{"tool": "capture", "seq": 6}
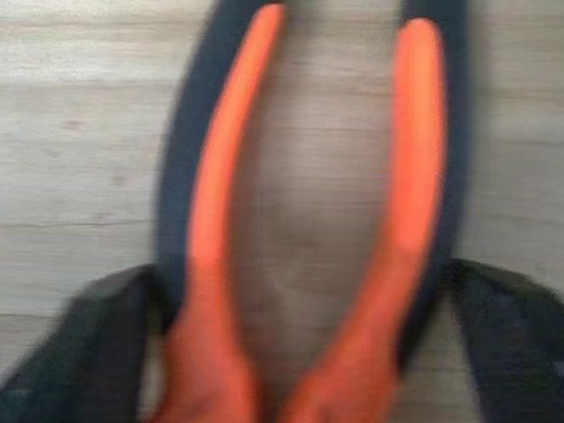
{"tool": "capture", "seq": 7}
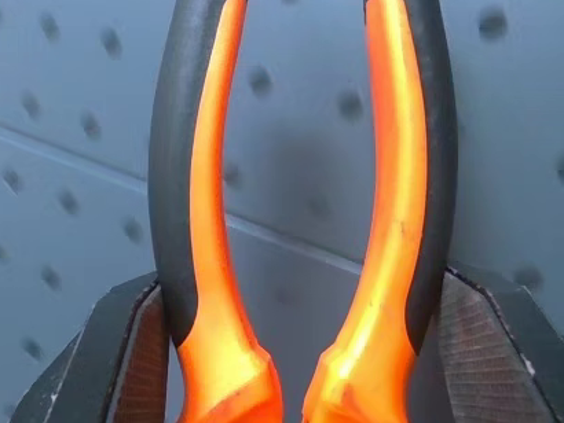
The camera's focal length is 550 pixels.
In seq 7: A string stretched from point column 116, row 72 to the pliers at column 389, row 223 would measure 10.4 cm.
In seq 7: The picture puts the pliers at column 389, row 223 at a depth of 8.7 cm.
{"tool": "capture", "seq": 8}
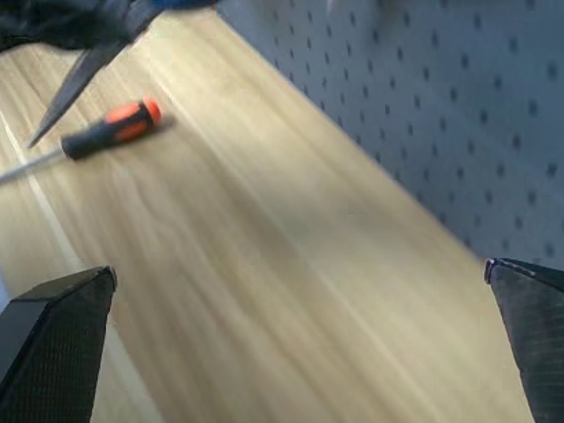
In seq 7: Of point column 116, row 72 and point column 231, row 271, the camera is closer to point column 231, row 271.
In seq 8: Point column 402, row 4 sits 34.0 cm from the camera.
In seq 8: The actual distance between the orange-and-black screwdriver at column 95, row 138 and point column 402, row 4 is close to 26.2 cm.
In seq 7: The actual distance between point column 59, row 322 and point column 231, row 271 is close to 10.3 cm.
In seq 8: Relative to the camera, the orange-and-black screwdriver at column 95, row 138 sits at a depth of 44.8 cm.
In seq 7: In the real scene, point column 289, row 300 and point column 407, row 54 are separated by 7.6 cm, point to point.
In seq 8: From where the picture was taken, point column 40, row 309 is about 7.5 cm away.
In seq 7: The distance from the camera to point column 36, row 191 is 16.7 cm.
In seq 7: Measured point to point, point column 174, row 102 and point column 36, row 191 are 10.2 cm apart.
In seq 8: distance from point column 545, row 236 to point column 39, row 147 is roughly 39.9 cm
